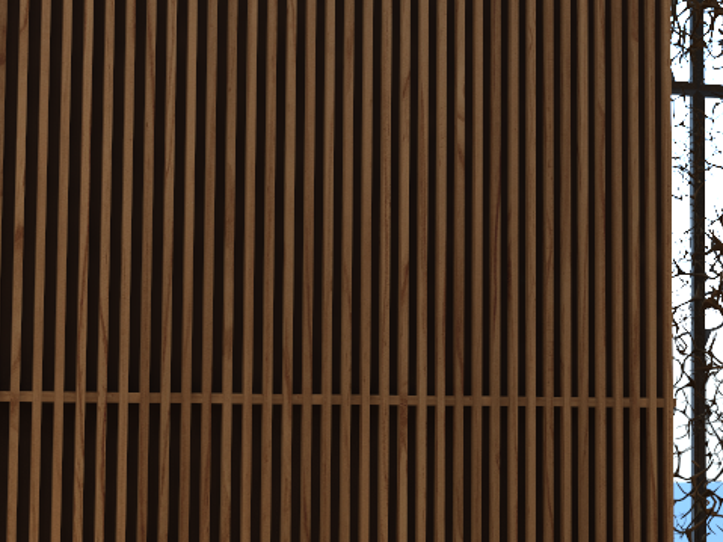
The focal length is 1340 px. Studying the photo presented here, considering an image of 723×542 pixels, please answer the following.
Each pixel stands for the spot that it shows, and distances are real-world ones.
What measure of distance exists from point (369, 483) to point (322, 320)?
652 millimetres

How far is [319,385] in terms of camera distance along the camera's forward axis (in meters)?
5.16

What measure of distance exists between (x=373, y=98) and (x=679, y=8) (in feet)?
6.02

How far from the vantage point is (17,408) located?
4.70m

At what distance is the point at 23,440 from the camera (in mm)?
4746

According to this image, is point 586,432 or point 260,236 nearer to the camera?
point 260,236

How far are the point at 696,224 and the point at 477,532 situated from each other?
1.83 meters

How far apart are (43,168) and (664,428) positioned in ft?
9.01

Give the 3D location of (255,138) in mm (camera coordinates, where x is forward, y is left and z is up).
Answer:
(5143, 408, 511)

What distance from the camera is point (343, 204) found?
205 inches

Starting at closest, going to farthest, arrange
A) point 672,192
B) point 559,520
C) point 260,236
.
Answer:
point 260,236
point 559,520
point 672,192

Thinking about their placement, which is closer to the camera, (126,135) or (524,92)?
(126,135)

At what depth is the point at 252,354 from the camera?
508 cm

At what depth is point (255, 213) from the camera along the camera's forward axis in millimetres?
5120

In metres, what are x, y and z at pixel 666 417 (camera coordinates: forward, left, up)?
(5.63, -1.25, -0.61)

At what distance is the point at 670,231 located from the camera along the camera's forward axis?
5699 mm

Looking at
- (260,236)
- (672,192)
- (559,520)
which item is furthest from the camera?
(672,192)

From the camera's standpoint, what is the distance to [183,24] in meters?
5.07

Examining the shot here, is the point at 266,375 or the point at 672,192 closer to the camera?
the point at 266,375

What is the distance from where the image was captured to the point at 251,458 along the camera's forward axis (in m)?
5.04

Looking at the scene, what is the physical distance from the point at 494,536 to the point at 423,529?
30 cm

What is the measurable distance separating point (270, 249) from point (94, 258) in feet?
2.20

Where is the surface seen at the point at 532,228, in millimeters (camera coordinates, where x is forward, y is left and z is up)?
(5475, -683, 169)
